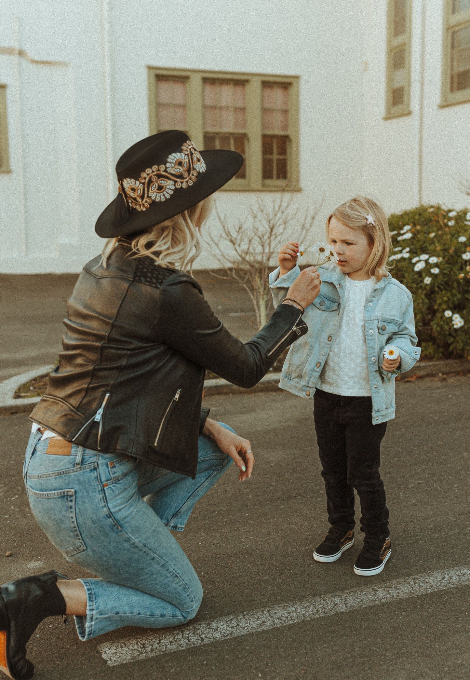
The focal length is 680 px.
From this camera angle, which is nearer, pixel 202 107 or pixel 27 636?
pixel 27 636

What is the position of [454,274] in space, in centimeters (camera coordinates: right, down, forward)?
(217, -65, 666)

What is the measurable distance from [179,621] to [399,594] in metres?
0.96

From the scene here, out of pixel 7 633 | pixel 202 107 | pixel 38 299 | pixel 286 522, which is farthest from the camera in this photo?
pixel 202 107

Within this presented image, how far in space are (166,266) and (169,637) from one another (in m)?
1.45

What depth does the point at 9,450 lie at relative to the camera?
15.9 ft

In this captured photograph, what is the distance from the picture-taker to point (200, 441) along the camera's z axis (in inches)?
112

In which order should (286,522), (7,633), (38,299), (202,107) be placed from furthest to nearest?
(202,107), (38,299), (286,522), (7,633)

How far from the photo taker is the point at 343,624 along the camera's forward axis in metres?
2.70

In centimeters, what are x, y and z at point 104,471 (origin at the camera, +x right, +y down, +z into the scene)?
(-45, 45, 233)

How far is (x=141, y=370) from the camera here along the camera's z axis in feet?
7.72

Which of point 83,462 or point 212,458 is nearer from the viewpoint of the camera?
point 83,462

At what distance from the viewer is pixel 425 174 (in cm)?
1330

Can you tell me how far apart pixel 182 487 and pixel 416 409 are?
3.29 meters

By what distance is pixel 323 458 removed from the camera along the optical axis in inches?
128

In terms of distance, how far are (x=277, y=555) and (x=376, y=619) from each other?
0.69 metres

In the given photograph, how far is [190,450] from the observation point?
2.47m

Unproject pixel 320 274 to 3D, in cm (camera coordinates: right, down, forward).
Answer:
(40, -31, 318)

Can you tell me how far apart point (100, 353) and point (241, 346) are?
0.53 metres

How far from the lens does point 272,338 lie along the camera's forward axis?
2637 mm

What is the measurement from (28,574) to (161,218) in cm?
189

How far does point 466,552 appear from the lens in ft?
10.6

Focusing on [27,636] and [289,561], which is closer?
[27,636]
